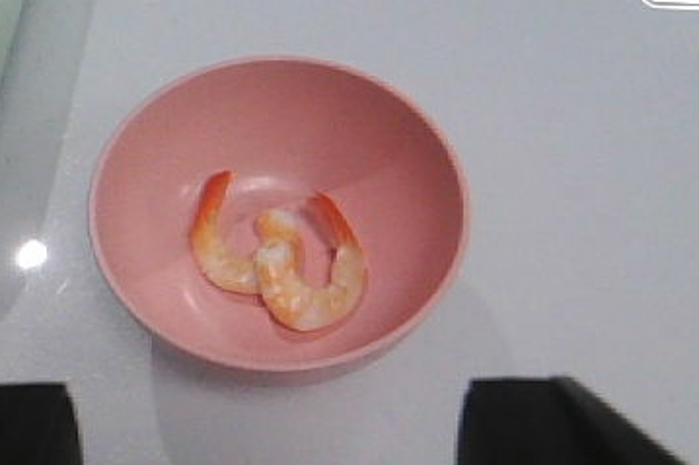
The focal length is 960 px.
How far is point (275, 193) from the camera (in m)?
0.397
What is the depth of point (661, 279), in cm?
38.7
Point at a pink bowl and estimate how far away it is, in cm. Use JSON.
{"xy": [302, 127], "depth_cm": 39.2}
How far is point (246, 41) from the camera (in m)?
0.466
